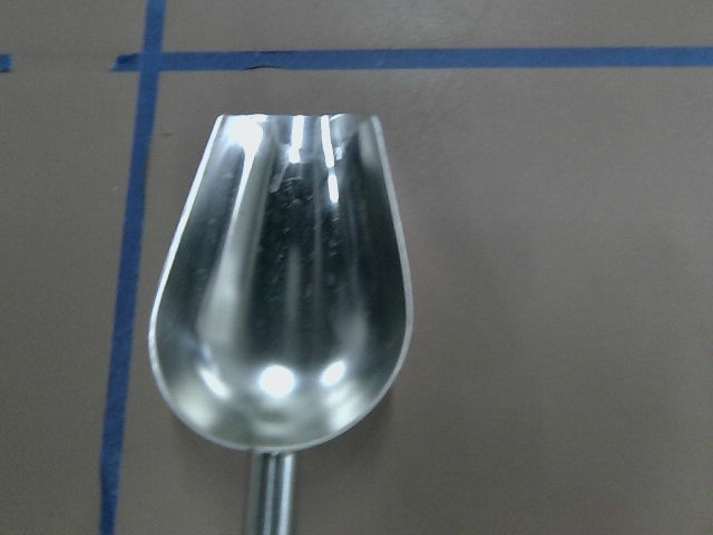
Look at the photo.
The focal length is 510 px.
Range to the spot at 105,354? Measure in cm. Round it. roughly 24 cm
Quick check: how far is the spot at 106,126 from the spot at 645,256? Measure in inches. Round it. roughly 10 in
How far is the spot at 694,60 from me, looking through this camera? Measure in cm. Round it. roughly 24 cm
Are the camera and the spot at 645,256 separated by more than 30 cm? no
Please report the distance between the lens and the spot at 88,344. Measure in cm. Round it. roughly 24 cm
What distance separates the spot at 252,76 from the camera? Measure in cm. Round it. roughly 25 cm
